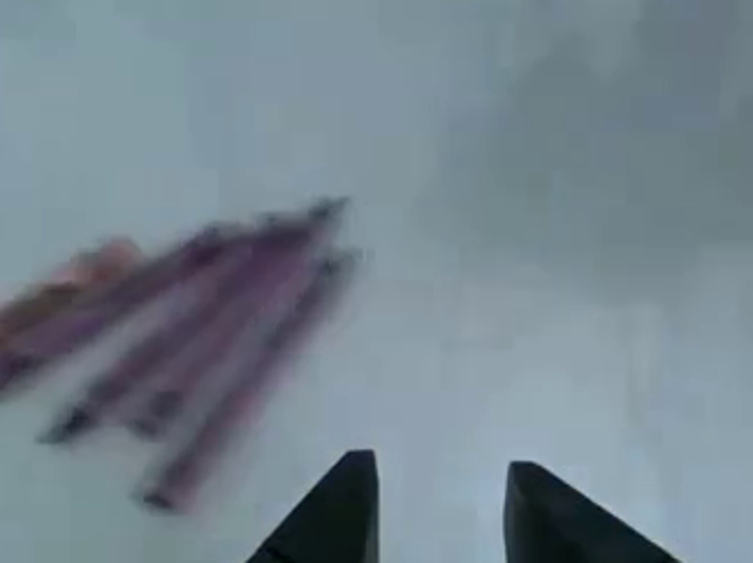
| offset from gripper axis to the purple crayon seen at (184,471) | left 7.1 centimetres and down 6.2 centimetres |
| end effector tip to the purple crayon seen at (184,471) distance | 15.3 centimetres |
